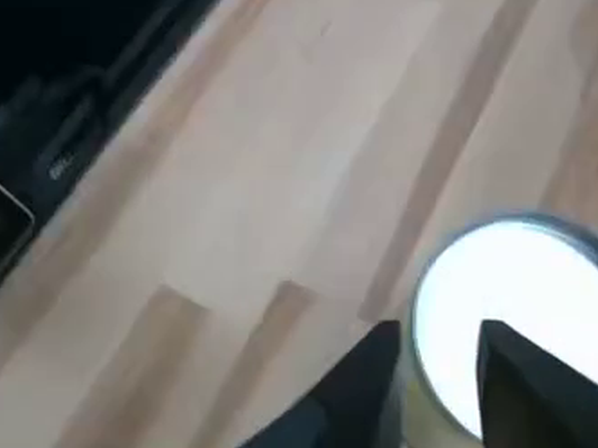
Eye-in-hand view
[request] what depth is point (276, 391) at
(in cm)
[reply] 23.5
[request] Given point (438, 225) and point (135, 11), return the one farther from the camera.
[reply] point (135, 11)
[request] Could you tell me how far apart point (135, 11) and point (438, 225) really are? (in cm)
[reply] 18.2
